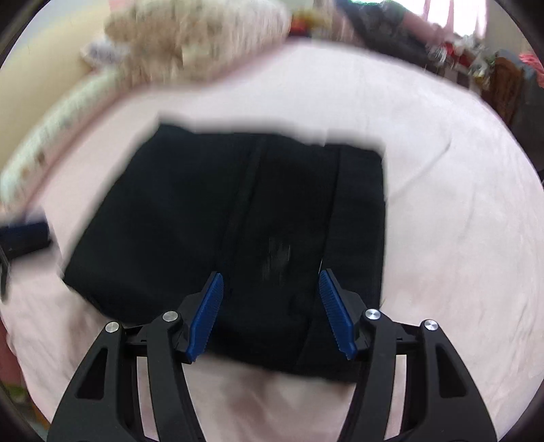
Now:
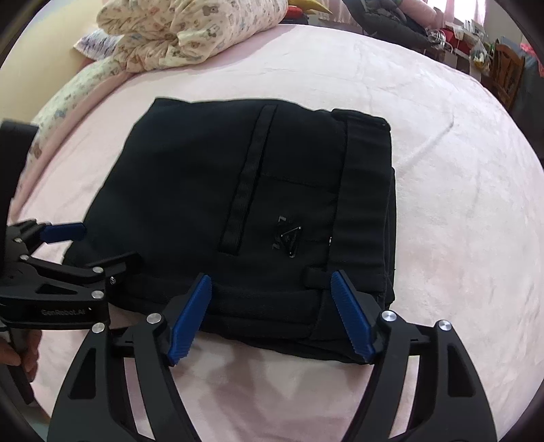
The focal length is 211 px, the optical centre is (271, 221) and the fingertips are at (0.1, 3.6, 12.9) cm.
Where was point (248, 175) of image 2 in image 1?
[241, 202]
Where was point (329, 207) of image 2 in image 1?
[320, 234]
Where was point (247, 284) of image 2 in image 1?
[238, 308]
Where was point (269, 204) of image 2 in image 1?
[261, 230]
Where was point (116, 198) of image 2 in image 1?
[116, 217]
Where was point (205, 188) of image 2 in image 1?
[198, 214]
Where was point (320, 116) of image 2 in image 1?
[312, 149]
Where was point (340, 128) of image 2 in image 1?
[331, 159]
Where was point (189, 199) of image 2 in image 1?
[183, 223]
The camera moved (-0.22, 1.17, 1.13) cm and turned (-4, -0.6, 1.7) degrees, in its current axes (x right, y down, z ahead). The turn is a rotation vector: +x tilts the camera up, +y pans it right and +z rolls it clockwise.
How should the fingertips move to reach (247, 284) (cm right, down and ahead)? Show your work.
In image 1: (238, 308)
Lens distortion: small
Corrected for the turn = (238, 308) rotated by (4, 0.6, -1.7) degrees = (243, 292)
Disparity in y = 292 - 284 = 8 px, too small to triangulate
Depth ≈ 12.5 cm
Right of the camera ≈ -1.5 cm
Down from the camera ≈ 3.9 cm
Offset = (right, down, depth) - fingertips = (-1.5, 3.9, 12.5) - (0.1, 3.6, 12.9) = (-1.6, 0.3, -0.4) cm
Between the fingers? yes
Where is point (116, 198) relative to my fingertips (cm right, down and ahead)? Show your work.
In image 1: (116, 217)
Lens distortion: too large to triangulate
Depth ≈ 15.4 cm
Right of the camera ≈ -14.2 cm
Down from the camera ≈ -2.1 cm
Offset = (right, down, depth) - fingertips = (-14.2, -2.1, 15.4) - (0.1, 3.6, 12.9) = (-14.3, -5.7, 2.5) cm
Between the fingers? no
